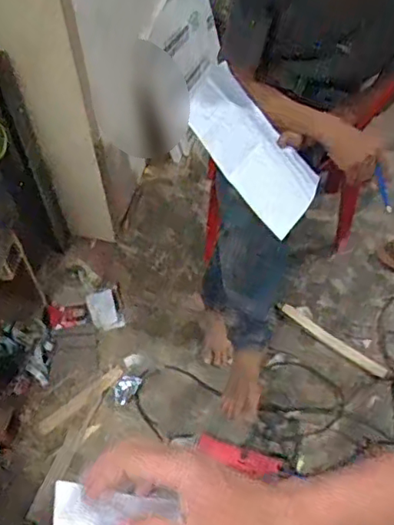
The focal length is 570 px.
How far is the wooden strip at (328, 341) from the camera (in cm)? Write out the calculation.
Edge pixels: (281, 307), (387, 378)
True span ≈ 34.4 cm
Span in the image = √((387 − 281)² + (378 − 307)²) = 128 px
Distance from the camera = focal length × true span ÷ span in the image = 570 × 34.4 ÷ 128 = 153.2 cm
